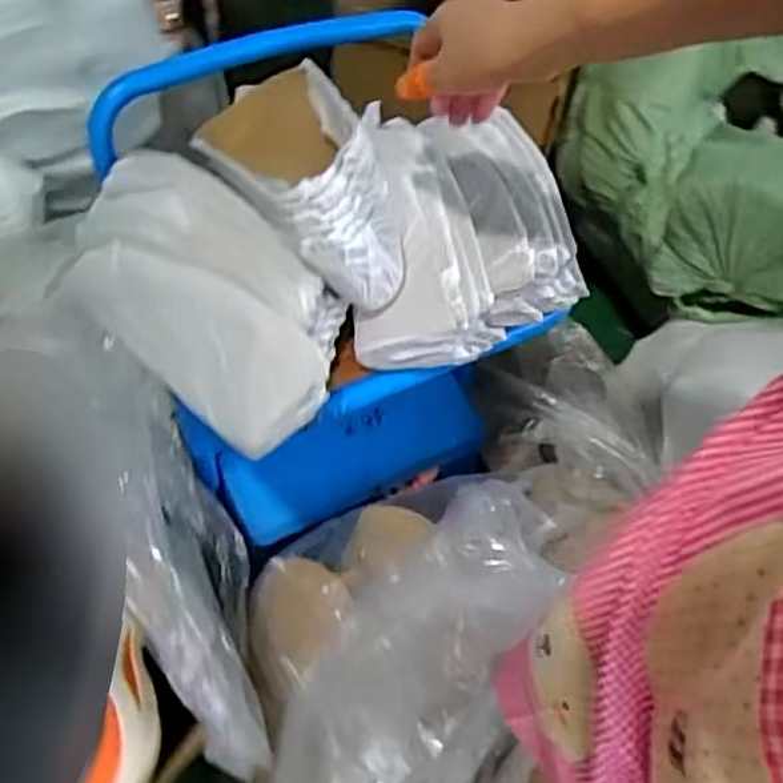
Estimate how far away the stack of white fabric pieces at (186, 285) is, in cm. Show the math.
Edge pixels: (99, 192), (321, 405)
Real size ≈ 24.4 cm
Size in the image = √((321 − 99)² + (405 − 192)²) = 308 px
Focal length ≈ 820 px
Depth = focal length × real size / size in the image = 820 × 24.4 / 308 = 65.0 cm
